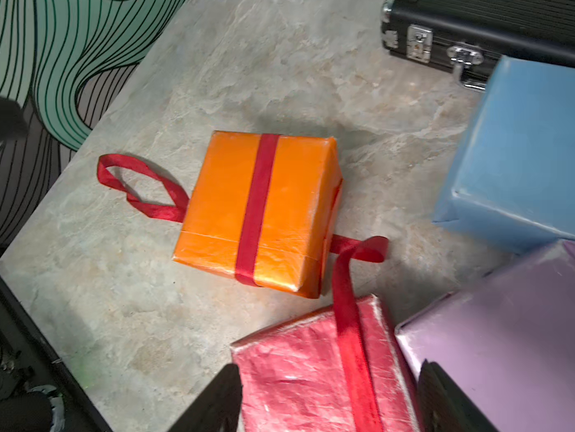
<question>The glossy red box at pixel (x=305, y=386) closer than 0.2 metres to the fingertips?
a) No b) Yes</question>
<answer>b)</answer>
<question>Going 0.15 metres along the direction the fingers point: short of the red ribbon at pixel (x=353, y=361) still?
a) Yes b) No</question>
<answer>b)</answer>
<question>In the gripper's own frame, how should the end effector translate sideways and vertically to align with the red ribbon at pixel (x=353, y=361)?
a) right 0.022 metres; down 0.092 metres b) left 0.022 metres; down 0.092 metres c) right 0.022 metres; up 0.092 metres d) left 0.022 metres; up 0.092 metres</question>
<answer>a)</answer>
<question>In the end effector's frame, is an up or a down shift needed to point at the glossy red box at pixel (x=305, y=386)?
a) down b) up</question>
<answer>a)</answer>
